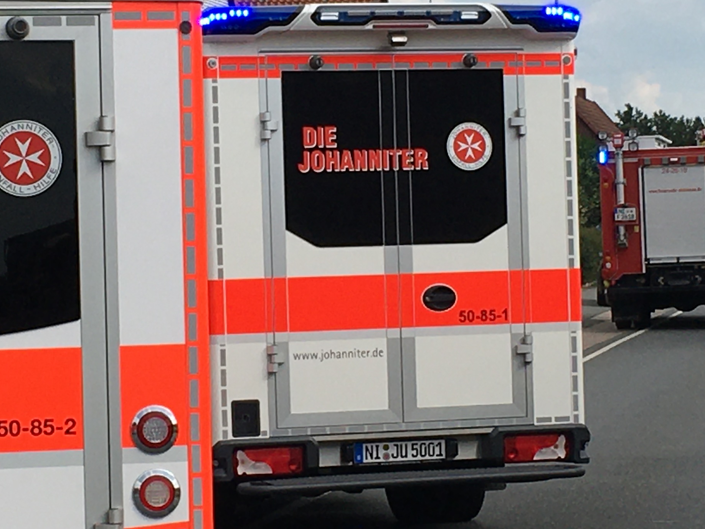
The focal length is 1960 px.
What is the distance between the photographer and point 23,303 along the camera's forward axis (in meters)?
6.13

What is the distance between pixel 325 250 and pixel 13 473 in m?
4.84

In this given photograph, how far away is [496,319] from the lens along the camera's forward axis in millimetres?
10886

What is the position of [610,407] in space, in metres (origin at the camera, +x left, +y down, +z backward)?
(-2.64, 1.47, -20.18)

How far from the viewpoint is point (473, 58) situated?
1069cm

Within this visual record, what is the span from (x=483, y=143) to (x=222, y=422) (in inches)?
82.6

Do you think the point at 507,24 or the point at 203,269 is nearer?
the point at 203,269

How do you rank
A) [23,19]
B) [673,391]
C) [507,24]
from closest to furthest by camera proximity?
[23,19], [507,24], [673,391]

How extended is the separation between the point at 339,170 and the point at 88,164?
468cm

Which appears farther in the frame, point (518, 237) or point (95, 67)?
point (518, 237)

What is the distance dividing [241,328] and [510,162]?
1735mm

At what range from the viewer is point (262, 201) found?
10.7 metres

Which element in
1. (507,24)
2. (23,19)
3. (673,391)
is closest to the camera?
(23,19)

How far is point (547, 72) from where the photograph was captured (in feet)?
35.1

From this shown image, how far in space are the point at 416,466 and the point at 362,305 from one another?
0.94m

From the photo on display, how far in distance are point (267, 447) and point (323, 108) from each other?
189 centimetres

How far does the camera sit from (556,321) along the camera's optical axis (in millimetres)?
10929

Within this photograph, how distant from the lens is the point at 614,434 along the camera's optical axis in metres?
17.5

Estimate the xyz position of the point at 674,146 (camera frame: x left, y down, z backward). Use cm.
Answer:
(-533, -196, -3263)

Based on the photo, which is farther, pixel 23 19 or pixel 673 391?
pixel 673 391

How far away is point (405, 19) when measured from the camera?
10.6 m

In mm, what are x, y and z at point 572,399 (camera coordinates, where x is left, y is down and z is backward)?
(-1225, 749, -10946)

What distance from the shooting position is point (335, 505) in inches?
530
